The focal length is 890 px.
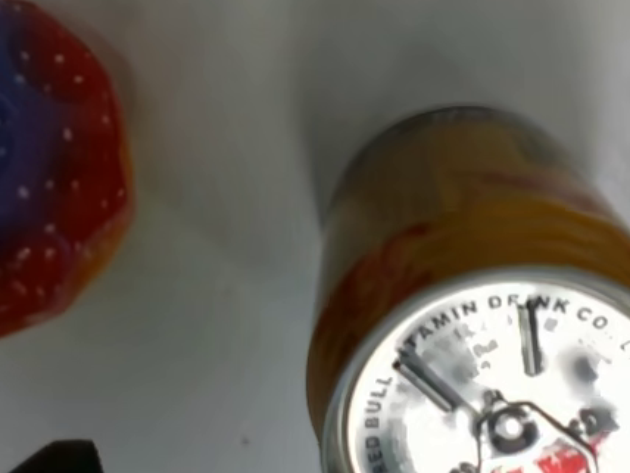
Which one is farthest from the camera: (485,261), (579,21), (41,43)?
(579,21)

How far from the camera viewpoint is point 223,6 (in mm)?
193

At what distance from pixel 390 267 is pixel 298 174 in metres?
0.080

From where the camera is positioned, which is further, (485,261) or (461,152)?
(461,152)

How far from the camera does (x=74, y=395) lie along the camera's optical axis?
8.87 inches

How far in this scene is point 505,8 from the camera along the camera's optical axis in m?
0.193

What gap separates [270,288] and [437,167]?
74 mm

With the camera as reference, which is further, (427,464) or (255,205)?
(255,205)

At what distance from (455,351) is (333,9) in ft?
0.314

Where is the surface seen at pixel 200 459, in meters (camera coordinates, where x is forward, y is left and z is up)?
(0.232, 0.029, -0.057)

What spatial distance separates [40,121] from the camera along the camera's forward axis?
0.151 m

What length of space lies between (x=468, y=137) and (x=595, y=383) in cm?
6.1

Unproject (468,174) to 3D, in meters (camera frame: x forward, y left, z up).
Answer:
(0.145, -0.025, 0.010)

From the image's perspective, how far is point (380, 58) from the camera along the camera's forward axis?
7.73 inches

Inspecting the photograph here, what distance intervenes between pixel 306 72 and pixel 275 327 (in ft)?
0.203

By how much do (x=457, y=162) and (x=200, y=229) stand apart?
7.7 cm

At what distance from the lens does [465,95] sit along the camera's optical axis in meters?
0.199

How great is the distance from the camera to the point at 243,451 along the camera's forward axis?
0.231 meters

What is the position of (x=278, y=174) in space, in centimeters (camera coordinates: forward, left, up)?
(20.5, 0.8, 1.4)

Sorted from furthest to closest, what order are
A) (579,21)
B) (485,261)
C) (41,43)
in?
(579,21), (41,43), (485,261)

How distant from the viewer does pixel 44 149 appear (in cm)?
15.2

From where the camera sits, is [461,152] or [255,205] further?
[255,205]

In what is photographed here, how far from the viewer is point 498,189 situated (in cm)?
13.7
